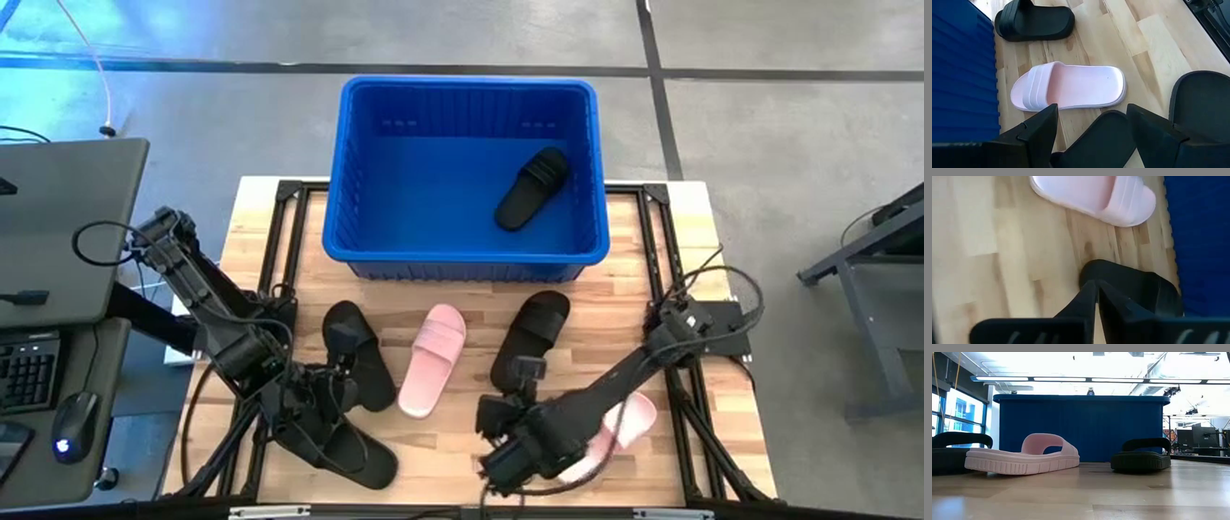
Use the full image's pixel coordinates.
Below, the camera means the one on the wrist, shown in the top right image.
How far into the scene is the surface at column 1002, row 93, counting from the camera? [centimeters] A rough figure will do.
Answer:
38 centimeters
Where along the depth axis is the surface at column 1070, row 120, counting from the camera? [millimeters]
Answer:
302 millimeters
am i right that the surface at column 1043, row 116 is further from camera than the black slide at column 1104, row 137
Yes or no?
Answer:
no
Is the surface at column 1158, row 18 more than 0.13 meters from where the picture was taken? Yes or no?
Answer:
yes
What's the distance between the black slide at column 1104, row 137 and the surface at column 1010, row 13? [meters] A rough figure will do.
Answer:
0.36 meters
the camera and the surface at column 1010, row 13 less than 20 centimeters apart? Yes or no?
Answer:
no
